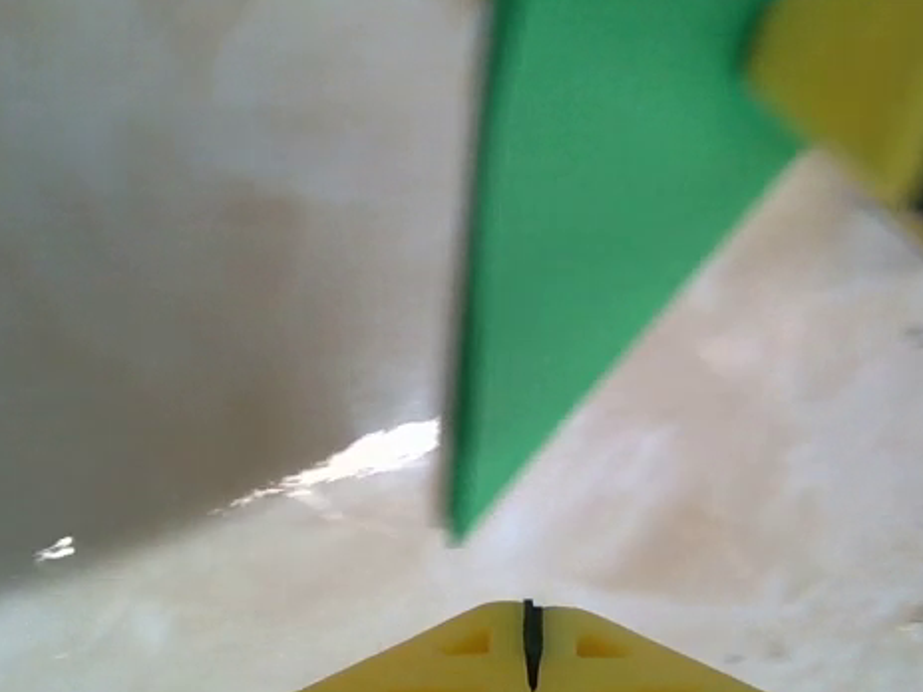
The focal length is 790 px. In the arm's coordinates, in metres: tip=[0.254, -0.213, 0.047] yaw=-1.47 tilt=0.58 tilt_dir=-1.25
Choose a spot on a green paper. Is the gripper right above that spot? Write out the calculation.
Green paper: pixel (627, 146)
Spot straight below the gripper: (410, 516)
Error right in the picture ≈ 0.038 m
Error up in the picture ≈ 0.054 m
Picture right, in the arm's axes = (cos(yaw), sin(yaw)) = (cos(-1.47), sin(-1.47)) = (0.101, -0.995)
Picture up, in the arm's axes = (-sin(yaw), cos(yaw)) = (0.995, 0.101)
Move = error right × picture right + error up × picture up = 0.038 × (0.101, -0.995) + 0.054 × (0.995, 0.101) = (0.058, -0.032) m
Goal = tip + move = (0.254, -0.213) + (0.058, -0.032) = (0.312, -0.245) m
Distance to move = √(0.058² + (-0.032)²) = 0.066 m
Lined up (within 0.02 m)? 0.066 ≥ 0.02, so no
